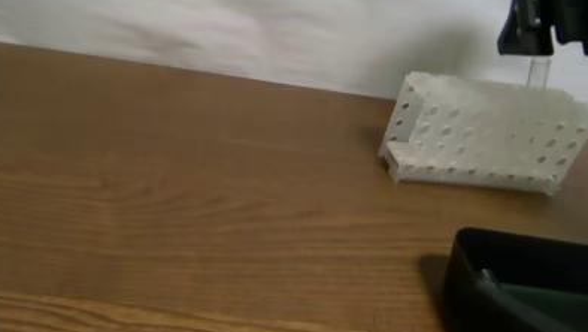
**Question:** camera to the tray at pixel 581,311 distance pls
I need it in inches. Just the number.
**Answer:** 15.6

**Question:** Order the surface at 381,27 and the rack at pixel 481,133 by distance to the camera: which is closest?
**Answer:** rack at pixel 481,133

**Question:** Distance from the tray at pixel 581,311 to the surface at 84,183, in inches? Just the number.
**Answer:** 15.5

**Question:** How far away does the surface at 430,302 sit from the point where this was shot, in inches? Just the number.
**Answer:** 14.6

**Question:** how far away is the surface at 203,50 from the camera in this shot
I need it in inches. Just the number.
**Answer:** 24.0

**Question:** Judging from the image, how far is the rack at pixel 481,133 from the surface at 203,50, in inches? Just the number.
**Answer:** 13.3

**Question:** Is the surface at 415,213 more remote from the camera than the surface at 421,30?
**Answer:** No.

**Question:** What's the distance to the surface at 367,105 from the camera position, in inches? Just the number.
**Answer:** 25.3

